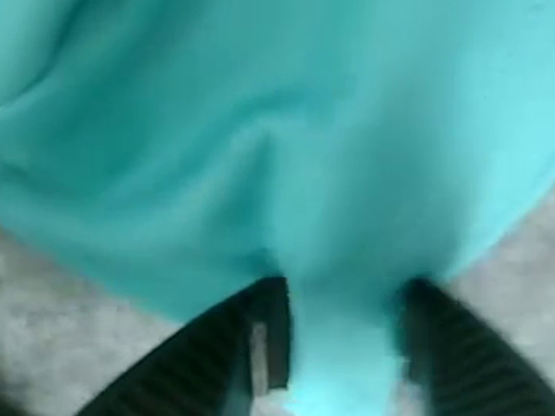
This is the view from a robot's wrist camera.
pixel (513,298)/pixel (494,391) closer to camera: pixel (494,391)
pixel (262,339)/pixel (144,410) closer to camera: pixel (144,410)
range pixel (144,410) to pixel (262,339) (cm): 2.6
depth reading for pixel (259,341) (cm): 11.9
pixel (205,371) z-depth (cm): 10.7
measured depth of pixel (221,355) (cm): 11.0
